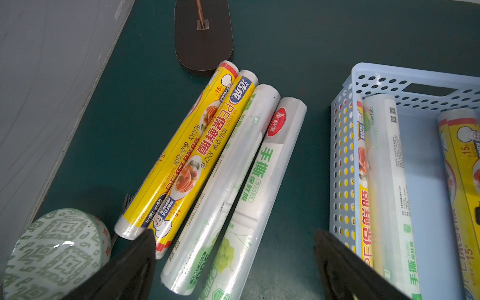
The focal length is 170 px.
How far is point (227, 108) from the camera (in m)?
0.28
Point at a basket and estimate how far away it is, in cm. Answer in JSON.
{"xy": [427, 93], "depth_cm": 26.2}
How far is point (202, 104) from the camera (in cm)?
28.0
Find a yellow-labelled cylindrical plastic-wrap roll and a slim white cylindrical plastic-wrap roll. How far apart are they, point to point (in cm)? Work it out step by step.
Yellow-labelled cylindrical plastic-wrap roll: pixel (135, 219), depth ≈ 23.6 cm
Slim white cylindrical plastic-wrap roll: pixel (239, 247), depth ≈ 21.5 cm
Offset in the image plane ≈ 14.6 cm
Depth offset = 23.6 - 21.5 = 2.1 cm
Total distance = sqrt(offset in the image plane^2 + depth offset^2) = sqrt(14.6^2 + 2.1^2) = 14.8 cm
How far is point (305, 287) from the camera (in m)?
0.24
